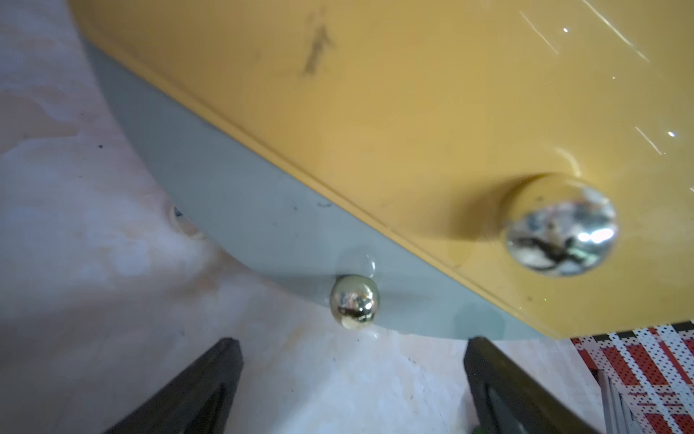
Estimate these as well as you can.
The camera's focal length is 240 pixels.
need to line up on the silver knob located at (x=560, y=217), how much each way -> 4.5 centimeters right, 6.4 centimeters up.
